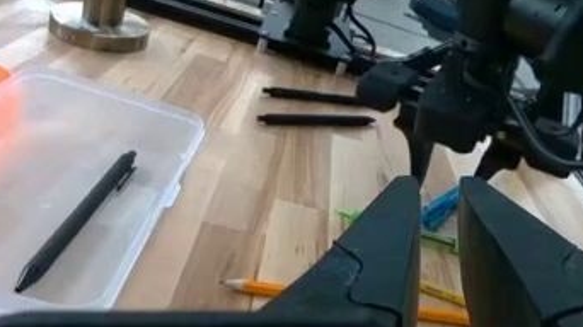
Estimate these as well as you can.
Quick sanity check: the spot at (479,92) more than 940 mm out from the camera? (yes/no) No.
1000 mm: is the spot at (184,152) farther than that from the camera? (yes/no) No.
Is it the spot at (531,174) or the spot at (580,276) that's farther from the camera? The spot at (531,174).
